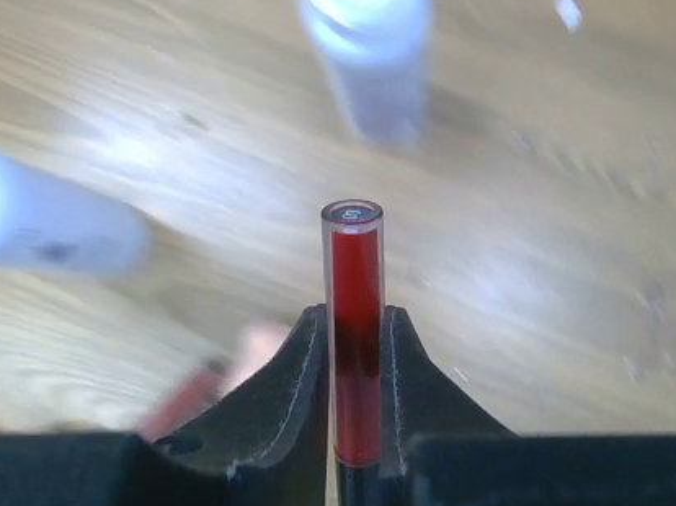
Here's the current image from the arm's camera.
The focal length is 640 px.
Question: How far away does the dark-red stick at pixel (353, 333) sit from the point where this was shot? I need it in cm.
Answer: 13.9 centimetres

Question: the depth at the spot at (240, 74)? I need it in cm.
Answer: 35.1 centimetres

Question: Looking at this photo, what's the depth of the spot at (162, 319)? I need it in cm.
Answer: 34.5 centimetres

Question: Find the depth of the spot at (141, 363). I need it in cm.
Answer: 34.5 centimetres

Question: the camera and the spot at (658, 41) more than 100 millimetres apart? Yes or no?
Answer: Yes

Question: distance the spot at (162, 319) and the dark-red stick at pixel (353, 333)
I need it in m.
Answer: 0.227 metres

